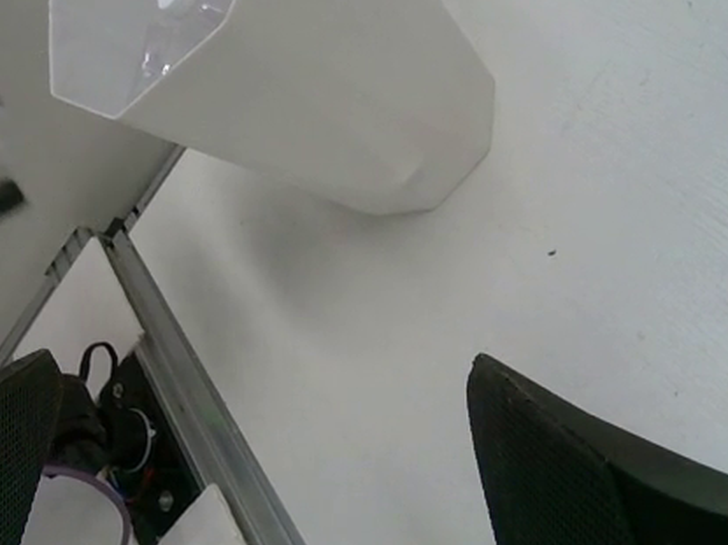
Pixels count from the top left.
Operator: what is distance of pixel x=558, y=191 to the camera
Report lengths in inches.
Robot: 20.5in
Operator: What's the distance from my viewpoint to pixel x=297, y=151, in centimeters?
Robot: 43.6cm
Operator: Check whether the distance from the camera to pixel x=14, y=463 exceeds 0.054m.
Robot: Yes
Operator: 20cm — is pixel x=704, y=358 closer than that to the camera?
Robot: No
